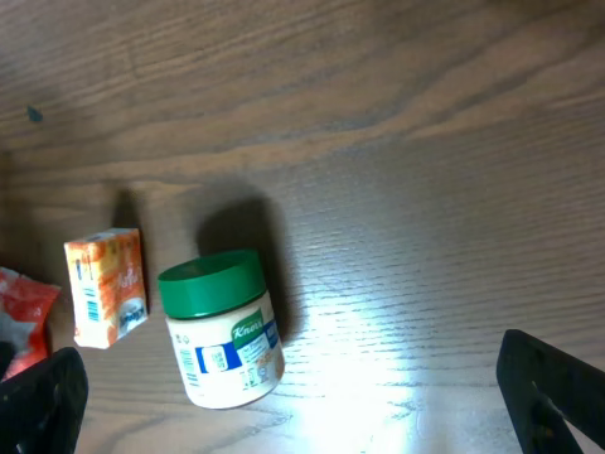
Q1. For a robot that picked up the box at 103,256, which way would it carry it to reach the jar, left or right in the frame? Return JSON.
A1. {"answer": "right"}

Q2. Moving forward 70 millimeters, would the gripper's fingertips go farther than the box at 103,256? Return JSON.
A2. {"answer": false}

